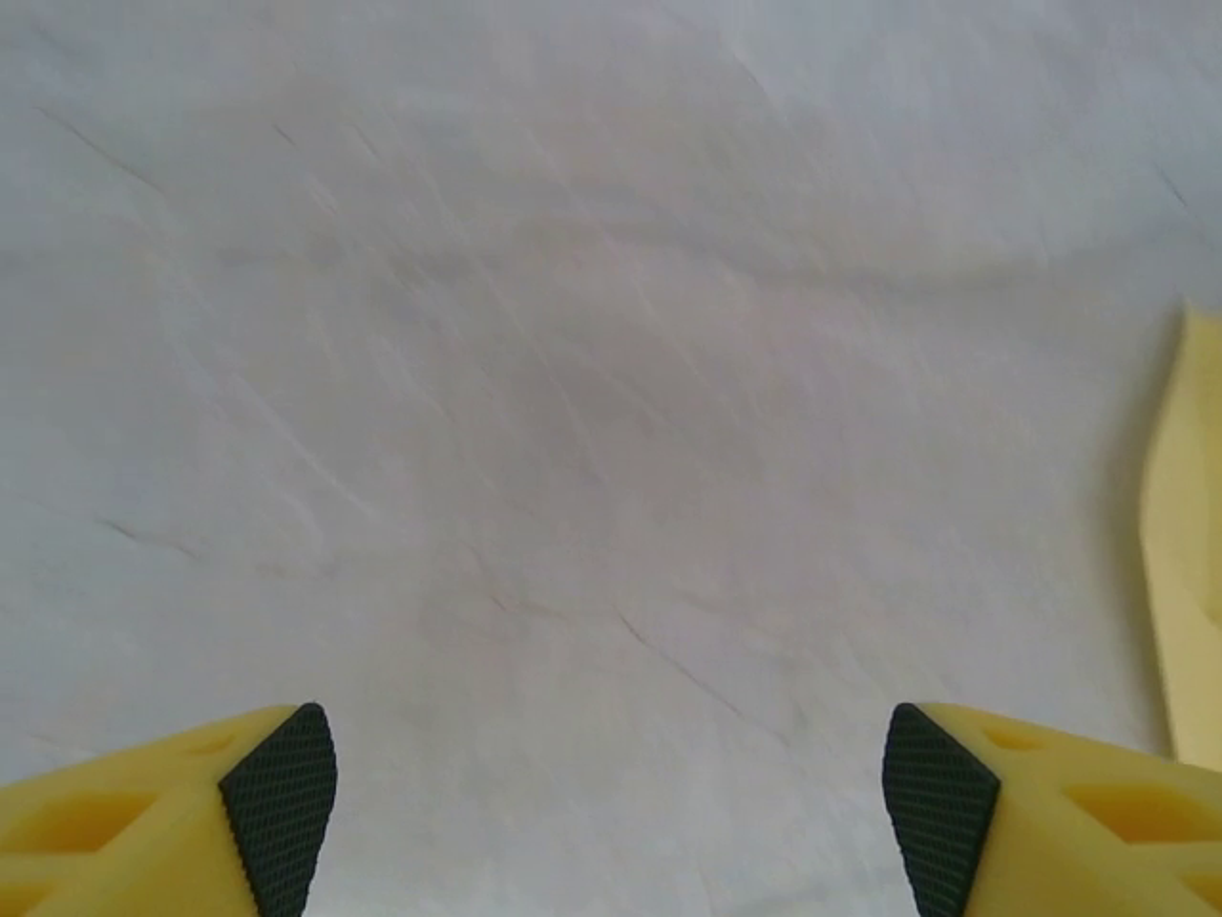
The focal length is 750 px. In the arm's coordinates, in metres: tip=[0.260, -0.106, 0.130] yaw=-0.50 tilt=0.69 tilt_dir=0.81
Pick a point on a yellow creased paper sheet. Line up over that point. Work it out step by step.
Yellow creased paper sheet: pixel (1180, 495)
Going straight down, the gripper lands at: (514, 678)
Error right in the image ≈ 0.221 m
Error up in the image ≈ 0.055 m
Image right, in the arm's axes = (cos(yaw), sin(yaw)) = (cos(-0.50), sin(-0.50)) = (0.878, -0.479)
Image up, in the arm's axes = (-sin(yaw), cos(yaw)) = (0.479, 0.878)
Move = error right * image right + error up * image up = 0.221 * (0.878, -0.479) + 0.055 * (0.479, 0.878) = (0.220, -0.058) m
Target = tip + move = (0.260, -0.106) + (0.220, -0.058) = (0.480, -0.164) m
Distance to move = sqrt(0.220^2 + (-0.058)^2) = 0.228 m
Lined up to begin with (within 0.02 m)? 0.228 >= 0.02, so no
